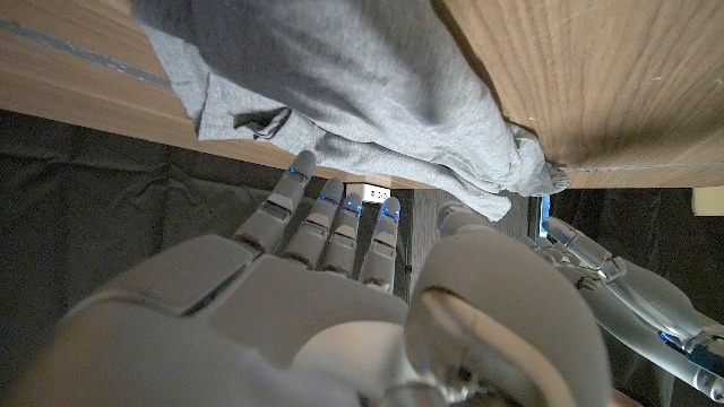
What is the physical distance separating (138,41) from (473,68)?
202mm

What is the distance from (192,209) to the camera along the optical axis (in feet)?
1.433

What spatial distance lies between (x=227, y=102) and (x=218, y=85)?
0.070ft

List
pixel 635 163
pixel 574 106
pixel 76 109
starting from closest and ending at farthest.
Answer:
pixel 574 106 < pixel 76 109 < pixel 635 163

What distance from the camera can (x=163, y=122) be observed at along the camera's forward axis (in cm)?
30.1

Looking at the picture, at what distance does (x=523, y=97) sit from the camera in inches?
7.06

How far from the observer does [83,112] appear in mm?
284

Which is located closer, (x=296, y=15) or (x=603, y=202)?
(x=296, y=15)

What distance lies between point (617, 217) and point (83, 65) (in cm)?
169.6

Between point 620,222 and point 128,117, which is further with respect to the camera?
point 620,222

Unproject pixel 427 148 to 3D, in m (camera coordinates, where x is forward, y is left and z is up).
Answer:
(0.268, -0.074, 0.060)

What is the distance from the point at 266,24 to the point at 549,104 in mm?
197

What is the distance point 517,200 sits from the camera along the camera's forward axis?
1.656m

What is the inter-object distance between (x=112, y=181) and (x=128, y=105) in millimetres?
172

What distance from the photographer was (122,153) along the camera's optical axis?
1.217 ft

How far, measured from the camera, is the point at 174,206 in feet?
1.368

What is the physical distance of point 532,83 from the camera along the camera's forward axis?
0.529 ft

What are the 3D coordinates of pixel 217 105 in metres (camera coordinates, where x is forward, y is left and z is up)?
(0.219, 0.122, 0.084)

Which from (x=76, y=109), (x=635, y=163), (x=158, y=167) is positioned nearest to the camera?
(x=76, y=109)

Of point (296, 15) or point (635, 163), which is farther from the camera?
point (635, 163)

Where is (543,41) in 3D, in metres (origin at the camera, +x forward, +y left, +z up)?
(0.125, -0.092, 0.077)

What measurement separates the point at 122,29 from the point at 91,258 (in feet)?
1.125

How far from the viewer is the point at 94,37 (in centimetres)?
15.2
